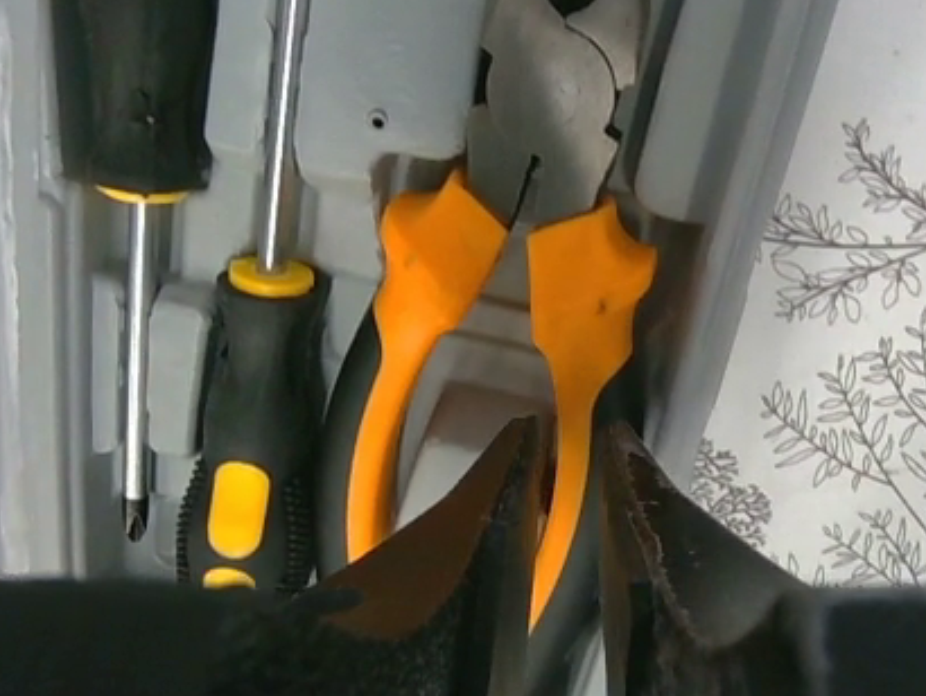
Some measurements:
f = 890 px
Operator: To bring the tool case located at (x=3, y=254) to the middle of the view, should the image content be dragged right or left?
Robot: right
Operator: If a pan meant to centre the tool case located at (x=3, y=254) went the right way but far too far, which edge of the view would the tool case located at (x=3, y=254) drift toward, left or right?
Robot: right
